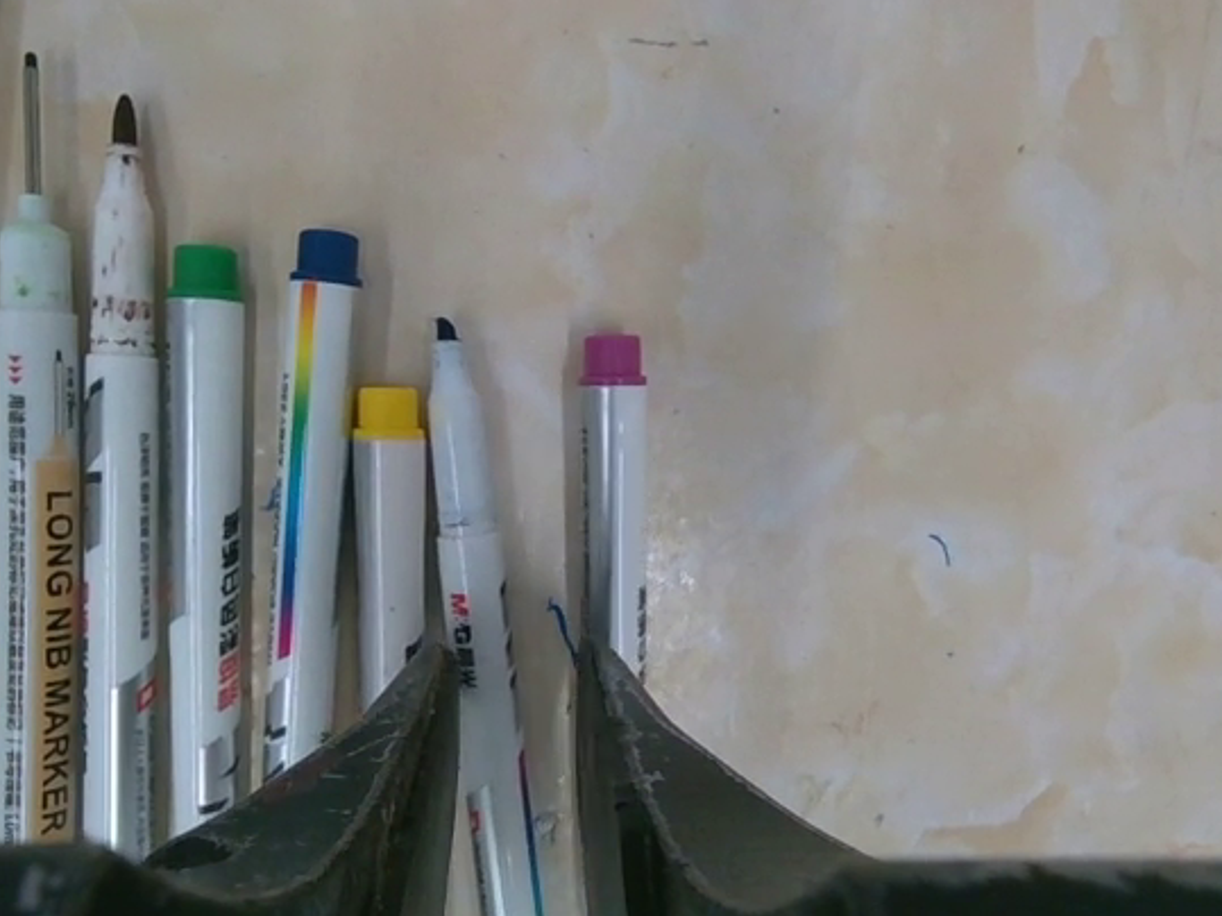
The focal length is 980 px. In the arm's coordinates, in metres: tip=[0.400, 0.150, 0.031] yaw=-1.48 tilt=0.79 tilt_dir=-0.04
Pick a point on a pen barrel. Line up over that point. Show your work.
Pen barrel: at (32, 334)
Where the gripper would land: (512, 652)
Error right in the image ≈ -0.068 m
Error up in the image ≈ 0.048 m
Image right, in the arm's axes = (cos(yaw), sin(yaw)) = (cos(-1.48), sin(-1.48)) = (0.091, -0.996)
Image up, in the arm's axes = (-sin(yaw), cos(yaw)) = (0.996, 0.091)
Move = error right × image right + error up × image up = -0.068 × (0.091, -0.996) + 0.048 × (0.996, 0.091) = (0.042, 0.072) m
New position = tip + move = (0.400, 0.150) + (0.042, 0.072) = (0.442, 0.222) m
Length of the move = √(0.042² + 0.072²) = 0.083 m
Lined up before the move (within 0.02 m)? 0.083 ≥ 0.02, so no
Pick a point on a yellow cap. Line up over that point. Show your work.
Yellow cap: at (386, 402)
Where the gripper would land: (512, 652)
Error right in the image ≈ -0.020 m
Error up in the image ≈ 0.039 m
Image right, in the arm's axes = (cos(yaw), sin(yaw)) = (cos(-1.48), sin(-1.48)) = (0.091, -0.996)
Image up, in the arm's axes = (-sin(yaw), cos(yaw)) = (0.996, 0.091)
Move = error right × image right + error up × image up = -0.020 × (0.091, -0.996) + 0.039 × (0.996, 0.091) = (0.037, 0.023) m
New position = tip + move = (0.400, 0.150) + (0.037, 0.023) = (0.437, 0.173) m
Length of the move = √(0.037² + 0.023²) = 0.044 m
Lined up before the move (within 0.02 m)? 0.044 ≥ 0.02, so no
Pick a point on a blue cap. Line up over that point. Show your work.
Blue cap: at (327, 248)
Where the gripper would land: (512, 652)
Error right in the image ≈ -0.028 m
Error up in the image ≈ 0.061 m
Image right, in the arm's axes = (cos(yaw), sin(yaw)) = (cos(-1.48), sin(-1.48)) = (0.091, -0.996)
Image up, in the arm's axes = (-sin(yaw), cos(yaw)) = (0.996, 0.091)
Move = error right × image right + error up × image up = -0.028 × (0.091, -0.996) + 0.061 × (0.996, 0.091) = (0.058, 0.033) m
New position = tip + move = (0.400, 0.150) + (0.058, 0.033) = (0.458, 0.183) m
Length of the move = √(0.058² + 0.033²) = 0.067 m
Lined up before the move (within 0.02 m)? 0.067 ≥ 0.02, so no
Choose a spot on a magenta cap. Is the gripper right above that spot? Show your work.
Magenta cap: at (613, 352)
Where the gripper would land: (512, 652)
Error right in the image ≈ 0.015 m
Error up in the image ≈ 0.047 m
Image right, in the arm's axes = (cos(yaw), sin(yaw)) = (cos(-1.48), sin(-1.48)) = (0.091, -0.996)
Image up, in the arm's axes = (-sin(yaw), cos(yaw)) = (0.996, 0.091)
Move = error right × image right + error up × image up = 0.015 × (0.091, -0.996) + 0.047 × (0.996, 0.091) = (0.048, -0.011) m
New position = tip + move = (0.400, 0.150) + (0.048, -0.011) = (0.448, 0.139) m
Length of the move = √(0.048² + (-0.011)²) = 0.049 m
Lined up (within 0.02 m)? 0.049 ≥ 0.02, so no
